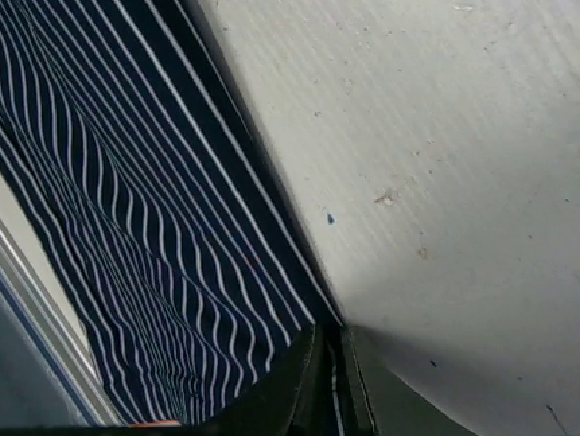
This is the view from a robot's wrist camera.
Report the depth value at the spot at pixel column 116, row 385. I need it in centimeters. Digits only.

28.0

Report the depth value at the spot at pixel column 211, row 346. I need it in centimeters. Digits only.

19.8

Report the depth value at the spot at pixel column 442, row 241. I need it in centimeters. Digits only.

11.6

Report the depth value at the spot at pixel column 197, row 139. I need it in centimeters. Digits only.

15.4

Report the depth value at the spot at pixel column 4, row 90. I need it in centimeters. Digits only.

24.0

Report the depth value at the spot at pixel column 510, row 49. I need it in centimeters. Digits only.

8.9

